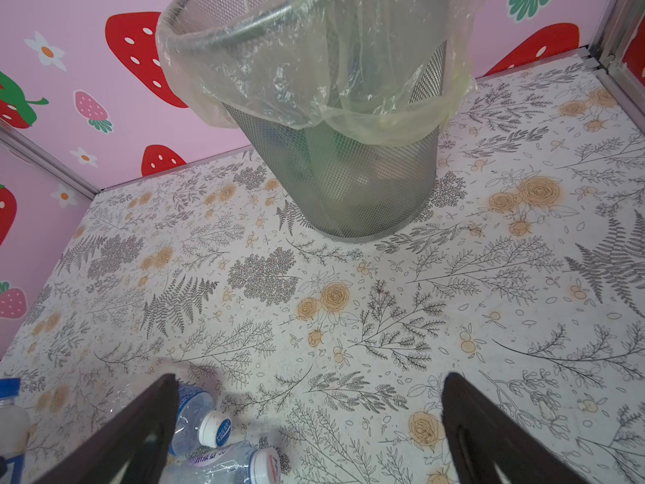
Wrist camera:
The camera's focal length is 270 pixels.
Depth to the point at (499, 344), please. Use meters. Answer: 0.285 m.
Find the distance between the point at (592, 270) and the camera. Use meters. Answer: The depth is 0.291 m.
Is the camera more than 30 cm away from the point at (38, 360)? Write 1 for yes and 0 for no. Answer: 1
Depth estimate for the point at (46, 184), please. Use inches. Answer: 27.4 in, roughly.
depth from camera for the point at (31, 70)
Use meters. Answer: About 0.516 m from the camera.
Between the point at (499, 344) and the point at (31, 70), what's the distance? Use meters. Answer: ~0.909 m
